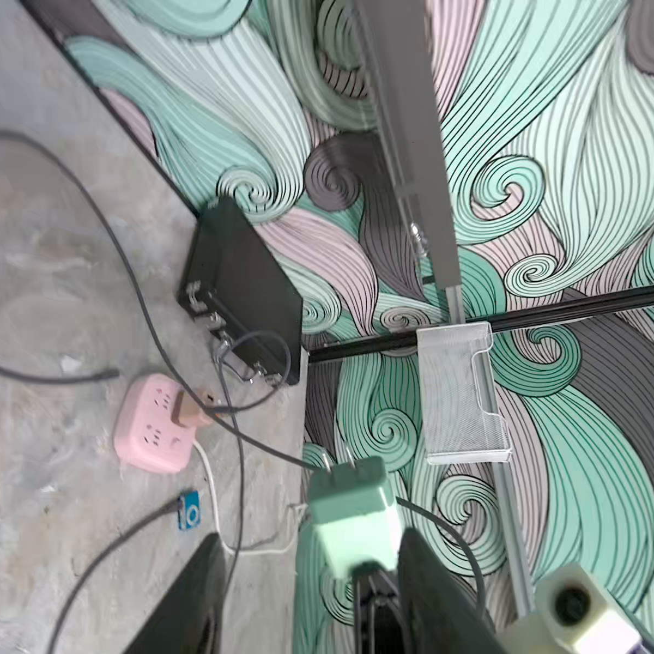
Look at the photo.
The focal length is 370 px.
Do we move right or left to line up with the pink power strip at 152,424?
[A] right [B] left
Answer: B
How far forward along the gripper's axis does the pink power strip at 152,424 sit relative to the gripper's fingertips?
[A] 0.181 metres [B] 0.273 metres [C] 0.120 metres [D] 0.080 metres
Answer: B
